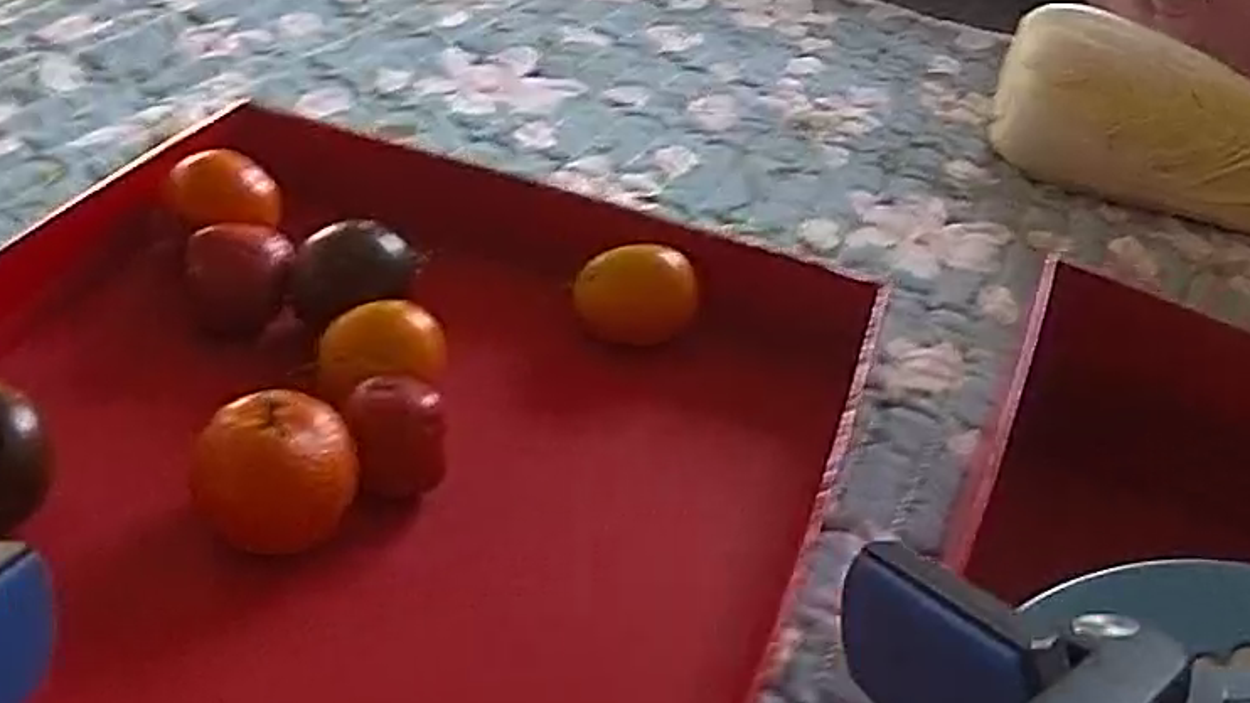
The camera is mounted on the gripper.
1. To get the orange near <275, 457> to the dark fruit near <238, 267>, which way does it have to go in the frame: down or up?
up
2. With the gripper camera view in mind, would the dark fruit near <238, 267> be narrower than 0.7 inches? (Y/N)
N
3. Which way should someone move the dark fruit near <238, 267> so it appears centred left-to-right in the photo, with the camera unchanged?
right
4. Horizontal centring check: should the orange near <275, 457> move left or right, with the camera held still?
right
